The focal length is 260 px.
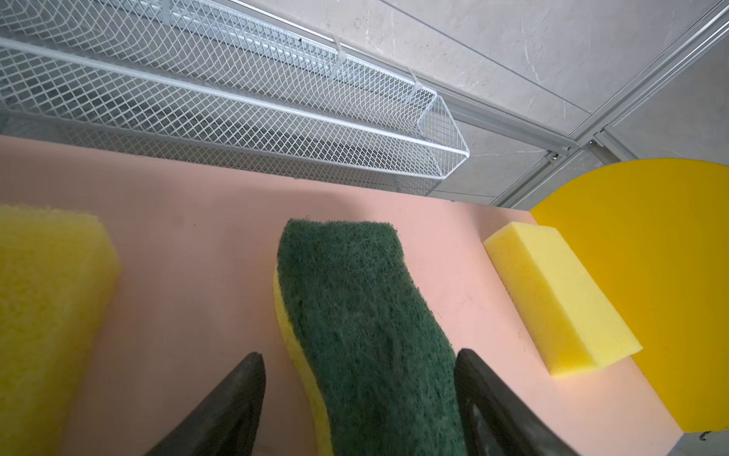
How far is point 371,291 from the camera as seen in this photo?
0.122 meters

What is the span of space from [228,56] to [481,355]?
1.048ft

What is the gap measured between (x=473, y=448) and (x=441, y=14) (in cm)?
36.9

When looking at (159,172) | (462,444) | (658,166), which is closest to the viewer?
(462,444)

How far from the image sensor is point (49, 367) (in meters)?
0.065

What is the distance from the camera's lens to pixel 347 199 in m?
0.181

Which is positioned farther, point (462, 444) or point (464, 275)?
point (464, 275)

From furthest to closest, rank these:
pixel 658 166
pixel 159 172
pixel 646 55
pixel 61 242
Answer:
pixel 646 55 → pixel 658 166 → pixel 159 172 → pixel 61 242

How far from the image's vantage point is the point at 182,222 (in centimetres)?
12.2

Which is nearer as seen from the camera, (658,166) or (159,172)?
(159,172)

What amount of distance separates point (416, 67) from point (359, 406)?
1.191ft

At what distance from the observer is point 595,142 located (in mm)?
551

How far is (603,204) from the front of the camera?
252 mm

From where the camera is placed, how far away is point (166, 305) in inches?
4.05

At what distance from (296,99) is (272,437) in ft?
0.959

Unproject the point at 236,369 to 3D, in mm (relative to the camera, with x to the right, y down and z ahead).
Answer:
(-40, 41, 82)

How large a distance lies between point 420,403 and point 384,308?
1.43 inches

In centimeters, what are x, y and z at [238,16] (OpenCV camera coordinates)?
(-11.2, -17.5, 22.5)

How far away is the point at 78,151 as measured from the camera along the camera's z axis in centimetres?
11.7

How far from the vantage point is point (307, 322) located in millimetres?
101

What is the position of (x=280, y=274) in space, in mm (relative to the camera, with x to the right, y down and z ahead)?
(-35, 18, 109)

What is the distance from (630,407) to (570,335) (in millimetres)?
90

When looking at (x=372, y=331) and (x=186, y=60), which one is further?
(x=186, y=60)
